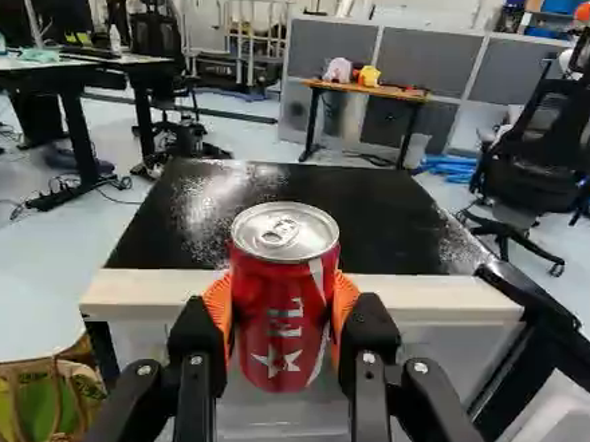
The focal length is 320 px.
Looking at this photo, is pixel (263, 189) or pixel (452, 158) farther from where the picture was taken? pixel (452, 158)
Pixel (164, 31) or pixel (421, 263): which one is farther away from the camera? pixel (164, 31)
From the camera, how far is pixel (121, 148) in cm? ~288 centimeters
